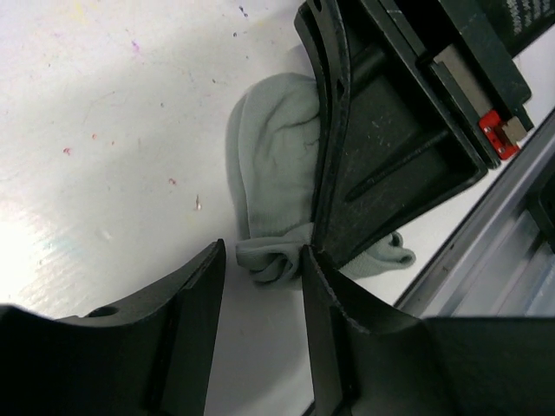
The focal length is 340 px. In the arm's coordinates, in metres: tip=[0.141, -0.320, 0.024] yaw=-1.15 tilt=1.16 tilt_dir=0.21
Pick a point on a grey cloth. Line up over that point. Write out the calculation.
Grey cloth: at (274, 121)
Spot straight below the gripper: (260, 251)
Error right in the image ≈ 0.007 m
Error up in the image ≈ 0.066 m
Image right, in the arm's axes = (cos(yaw), sin(yaw)) = (cos(-1.15), sin(-1.15)) = (0.408, -0.913)
Image up, in the arm's axes = (-sin(yaw), cos(yaw)) = (0.913, 0.408)
Move = error right * image right + error up * image up = 0.007 * (0.408, -0.913) + 0.066 * (0.913, 0.408) = (0.063, 0.021) m
New position = tip + move = (0.141, -0.320) + (0.063, 0.021) = (0.204, -0.299) m
Length of the move = sqrt(0.063^2 + 0.021^2) = 0.066 m
Lined up already (within 0.02 m)? 0.066 >= 0.02, so no
